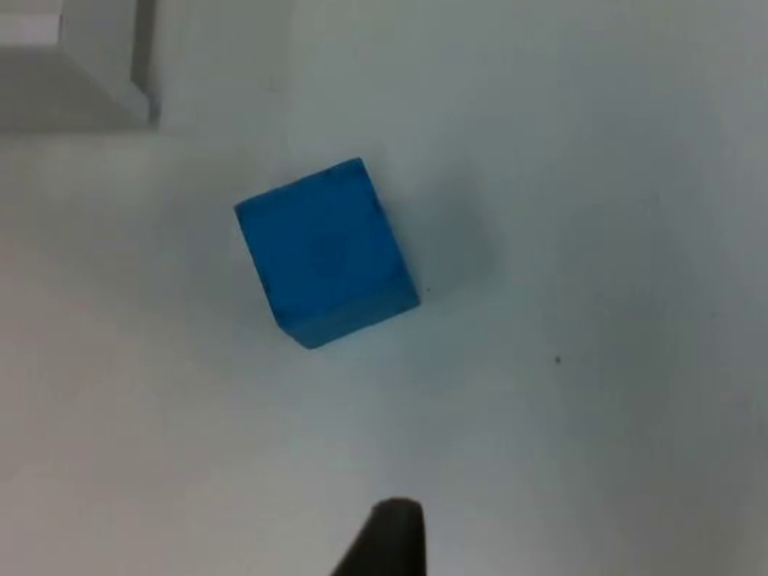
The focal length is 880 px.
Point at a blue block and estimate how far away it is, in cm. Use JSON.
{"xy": [327, 251], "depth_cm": 31.2}
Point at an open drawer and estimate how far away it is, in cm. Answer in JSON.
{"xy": [103, 22], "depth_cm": 34.9}
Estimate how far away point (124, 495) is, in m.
0.348
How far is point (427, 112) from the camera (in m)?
0.379
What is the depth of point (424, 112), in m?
0.379
